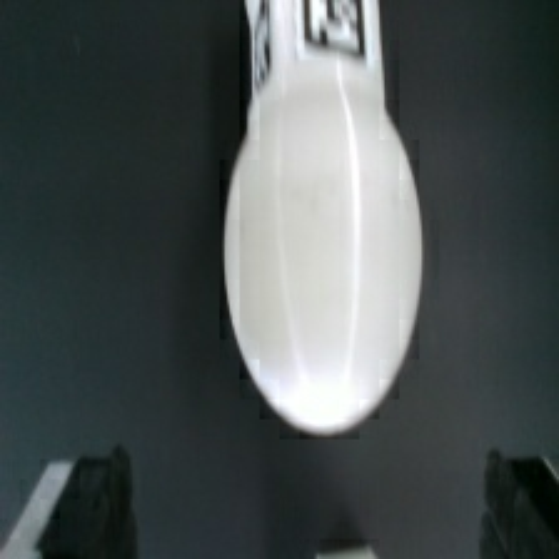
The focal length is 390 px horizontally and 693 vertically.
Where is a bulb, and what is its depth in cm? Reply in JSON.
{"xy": [323, 223], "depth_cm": 9.8}
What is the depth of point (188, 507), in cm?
14.6
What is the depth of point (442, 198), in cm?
16.0
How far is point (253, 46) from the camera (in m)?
0.13
